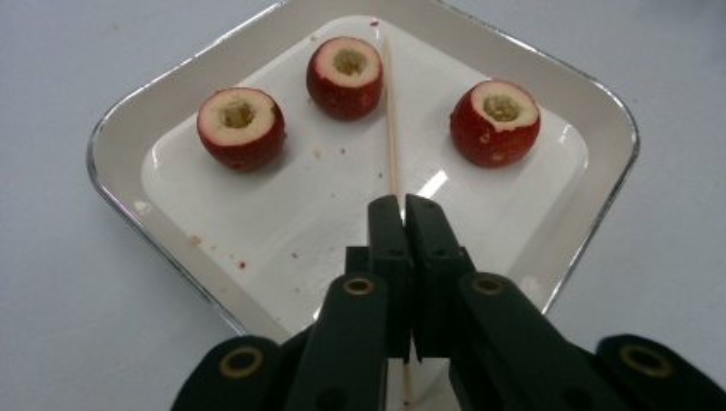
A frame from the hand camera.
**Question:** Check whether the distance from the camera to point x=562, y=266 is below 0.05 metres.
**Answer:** no

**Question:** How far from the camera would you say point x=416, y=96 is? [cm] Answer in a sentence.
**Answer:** Point x=416, y=96 appears at a camera distance of 15.8 centimetres.

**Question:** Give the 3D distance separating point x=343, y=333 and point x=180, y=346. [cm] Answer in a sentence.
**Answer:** The direct distance between point x=343, y=333 and point x=180, y=346 works out to 7.4 centimetres.

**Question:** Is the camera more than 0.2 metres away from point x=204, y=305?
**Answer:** no

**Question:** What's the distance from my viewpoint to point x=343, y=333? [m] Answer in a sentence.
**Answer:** The depth of point x=343, y=333 is 0.059 metres.

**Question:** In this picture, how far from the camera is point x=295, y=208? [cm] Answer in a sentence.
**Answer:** Point x=295, y=208 sits 13.0 centimetres from the camera.

